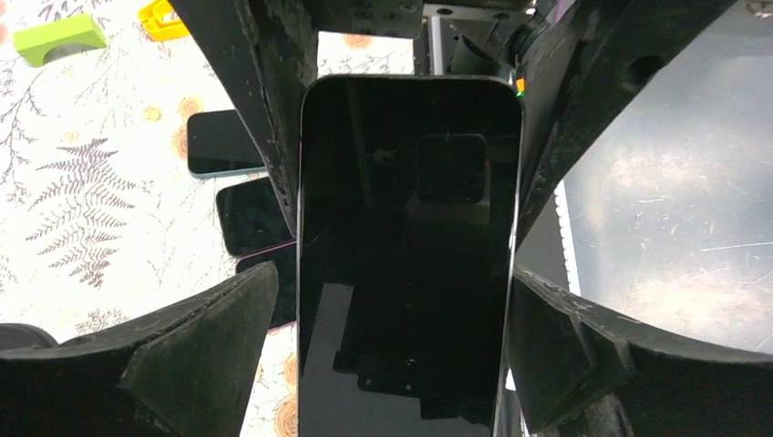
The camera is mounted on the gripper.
the dark phone at 283,319 distance from fingertips: 225 mm
